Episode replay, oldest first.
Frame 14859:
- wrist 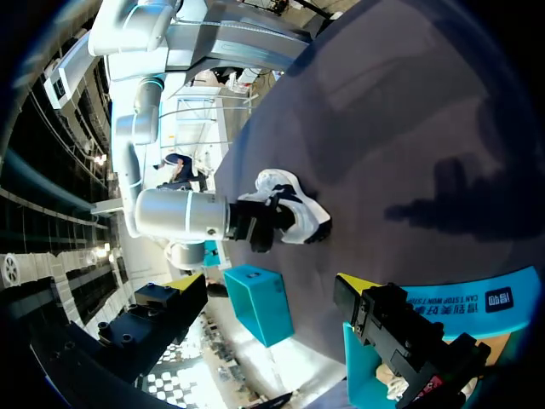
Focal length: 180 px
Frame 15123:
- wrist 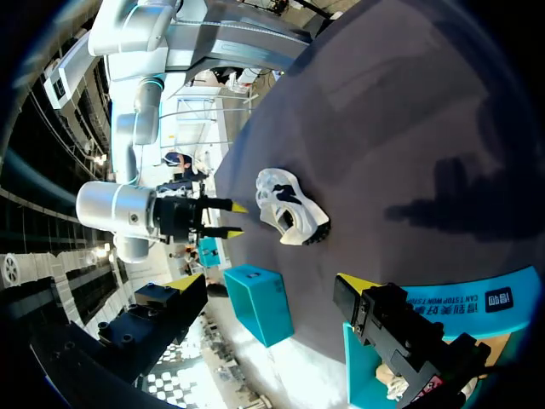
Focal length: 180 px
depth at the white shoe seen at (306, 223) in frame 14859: 40.7 cm
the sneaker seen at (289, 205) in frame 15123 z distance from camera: 42.9 cm
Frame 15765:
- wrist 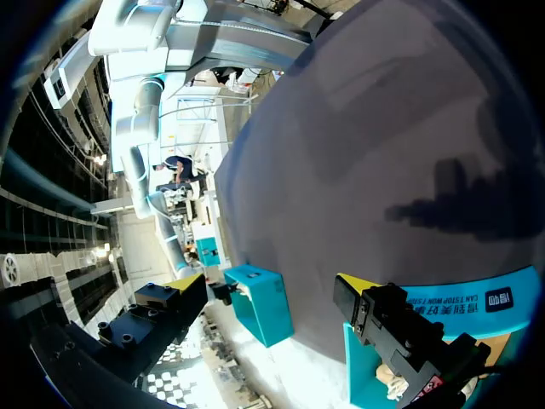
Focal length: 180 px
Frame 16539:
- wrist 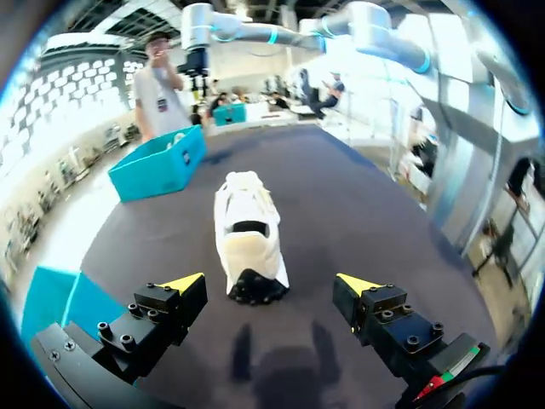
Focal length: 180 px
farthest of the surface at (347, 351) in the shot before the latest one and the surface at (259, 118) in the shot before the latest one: the surface at (259, 118) in the shot before the latest one
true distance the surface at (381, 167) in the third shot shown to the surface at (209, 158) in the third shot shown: 384.6 cm
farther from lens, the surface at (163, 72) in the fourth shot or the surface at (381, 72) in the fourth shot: the surface at (381, 72) in the fourth shot
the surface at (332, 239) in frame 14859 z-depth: 42.3 cm
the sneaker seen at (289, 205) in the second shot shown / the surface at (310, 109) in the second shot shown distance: 25.8 cm
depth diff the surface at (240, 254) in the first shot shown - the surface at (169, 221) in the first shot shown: 71.8 cm
